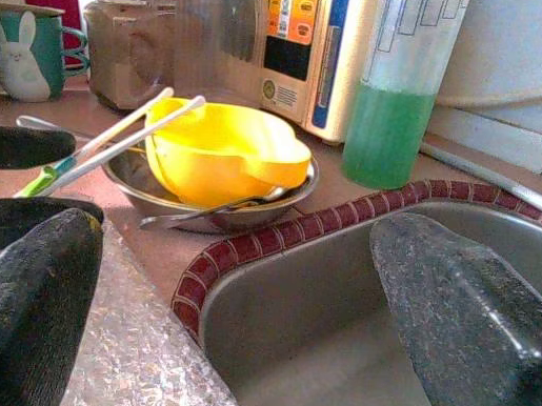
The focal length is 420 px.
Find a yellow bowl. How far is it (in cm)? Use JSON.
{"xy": [220, 154], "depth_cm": 26.1}
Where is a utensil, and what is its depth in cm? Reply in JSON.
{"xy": [164, 221], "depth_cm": 28.1}
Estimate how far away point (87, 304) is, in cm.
9.0
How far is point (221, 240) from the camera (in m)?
0.28
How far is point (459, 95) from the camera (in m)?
0.46
